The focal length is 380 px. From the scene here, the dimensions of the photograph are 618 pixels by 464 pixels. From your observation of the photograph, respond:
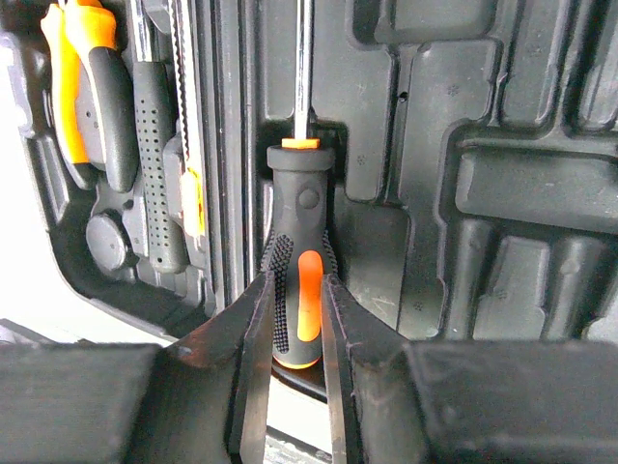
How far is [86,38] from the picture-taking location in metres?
0.17

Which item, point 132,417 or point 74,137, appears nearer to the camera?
point 132,417

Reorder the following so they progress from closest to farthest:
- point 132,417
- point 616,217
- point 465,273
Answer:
1. point 132,417
2. point 616,217
3. point 465,273

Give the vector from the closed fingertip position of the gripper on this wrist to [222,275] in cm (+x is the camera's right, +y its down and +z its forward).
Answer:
(-3.5, 0.0, 2.4)

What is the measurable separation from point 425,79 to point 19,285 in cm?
38.1

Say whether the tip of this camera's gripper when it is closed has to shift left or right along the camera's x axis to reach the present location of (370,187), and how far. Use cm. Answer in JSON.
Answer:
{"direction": "right", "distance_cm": 2.5}

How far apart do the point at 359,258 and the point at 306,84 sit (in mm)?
65

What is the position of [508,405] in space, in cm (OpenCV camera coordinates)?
(1.7, 1.4, 3.1)

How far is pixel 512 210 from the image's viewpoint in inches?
4.46

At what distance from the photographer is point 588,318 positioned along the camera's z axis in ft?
0.36

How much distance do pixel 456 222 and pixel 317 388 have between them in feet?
0.29

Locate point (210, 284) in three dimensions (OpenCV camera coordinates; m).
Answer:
(-0.044, 0.023, 0.179)

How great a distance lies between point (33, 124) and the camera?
0.20m

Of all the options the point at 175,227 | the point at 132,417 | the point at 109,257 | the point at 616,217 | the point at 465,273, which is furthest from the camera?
the point at 109,257

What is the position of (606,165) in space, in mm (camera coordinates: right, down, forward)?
(79, -19, 98)

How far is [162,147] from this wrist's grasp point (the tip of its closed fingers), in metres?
0.09

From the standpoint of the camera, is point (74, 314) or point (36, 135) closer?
point (36, 135)

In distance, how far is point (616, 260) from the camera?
0.346 ft

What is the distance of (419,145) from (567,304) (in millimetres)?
65

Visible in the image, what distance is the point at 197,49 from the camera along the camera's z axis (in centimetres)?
14.3

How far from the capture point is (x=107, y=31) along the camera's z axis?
0.574 ft

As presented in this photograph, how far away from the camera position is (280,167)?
0.441 feet

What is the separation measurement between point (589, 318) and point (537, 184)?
0.141ft

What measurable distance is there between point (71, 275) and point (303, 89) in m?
0.19

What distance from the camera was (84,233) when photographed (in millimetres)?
230

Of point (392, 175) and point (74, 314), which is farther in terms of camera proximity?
point (74, 314)

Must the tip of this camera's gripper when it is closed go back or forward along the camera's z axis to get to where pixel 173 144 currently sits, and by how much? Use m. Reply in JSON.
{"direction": "forward", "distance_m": 0.020}
